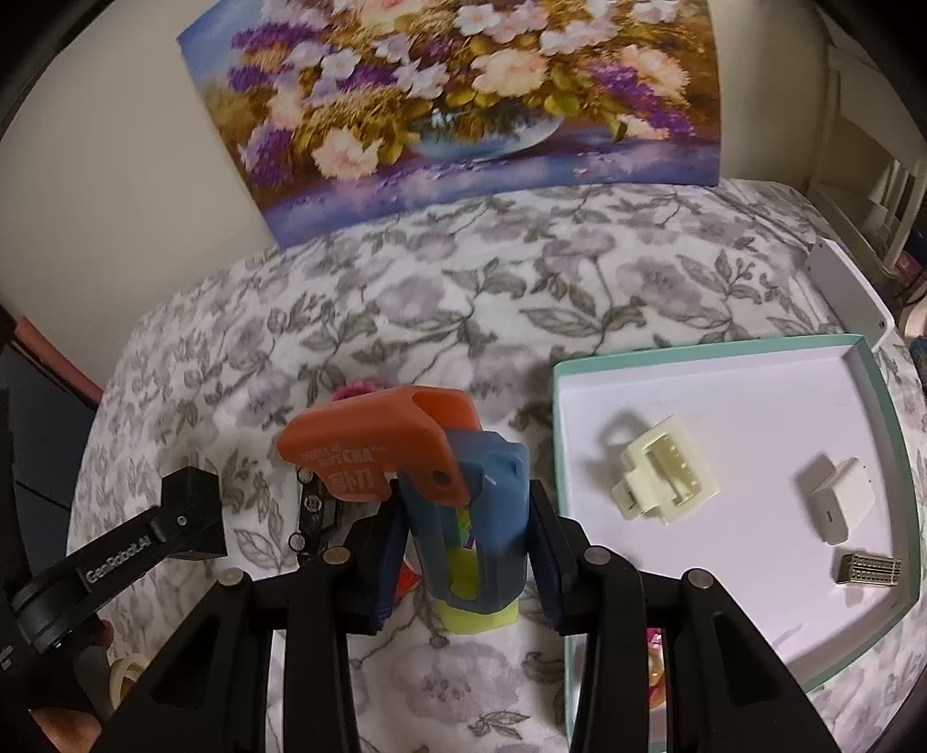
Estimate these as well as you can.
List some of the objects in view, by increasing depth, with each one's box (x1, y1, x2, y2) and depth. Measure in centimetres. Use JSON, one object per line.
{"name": "orange plastic tool", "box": [277, 385, 481, 506], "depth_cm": 10.0}
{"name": "cream plastic part", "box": [611, 416, 719, 523], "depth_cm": 16.3}

